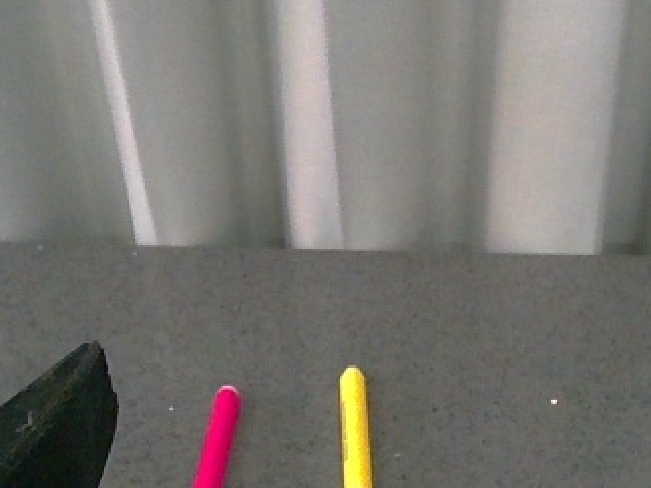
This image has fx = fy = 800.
### How far would the fingers have to move in a straight line to touch the pink pen at <203, 486>? A rough figure will do.
37 centimetres

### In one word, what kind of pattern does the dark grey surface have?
Speckled

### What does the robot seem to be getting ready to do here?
Pick up a pen or marker

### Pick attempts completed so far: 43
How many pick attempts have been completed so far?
43 pick attempts have been completed so far.

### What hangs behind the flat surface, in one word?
Curtain

